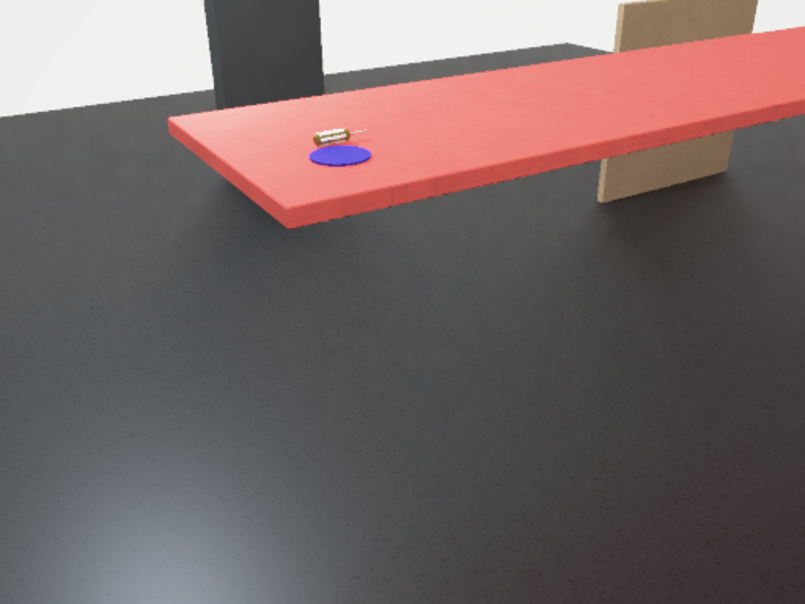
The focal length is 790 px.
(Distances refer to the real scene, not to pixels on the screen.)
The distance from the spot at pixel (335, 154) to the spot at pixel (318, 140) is 5.8 cm.
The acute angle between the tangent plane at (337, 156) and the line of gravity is 89 degrees.
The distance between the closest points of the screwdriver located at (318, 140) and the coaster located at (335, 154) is 1.2 cm.
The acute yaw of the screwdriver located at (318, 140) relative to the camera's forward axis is 56 degrees.
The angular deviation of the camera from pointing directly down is 62 degrees.
